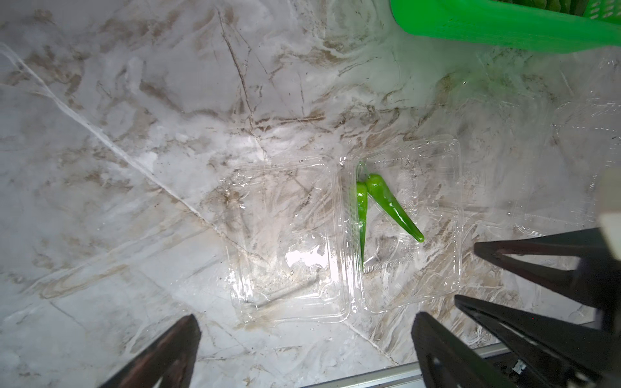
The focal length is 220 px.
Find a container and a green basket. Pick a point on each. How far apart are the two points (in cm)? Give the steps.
Container: pixel (288, 222), depth ≈ 25.5 cm
Green basket: pixel (490, 22), depth ≈ 19.1 cm
Gap in the image plane ≈ 25.0 cm
Depth gap = 25.5 − 19.1 = 6.4 cm
Distance = √(gap in the image plane² + depth gap²) = √(25.0² + 6.4²) = 25.8 cm
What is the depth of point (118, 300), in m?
0.222
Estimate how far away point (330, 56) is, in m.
0.241
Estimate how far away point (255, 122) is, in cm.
23.1
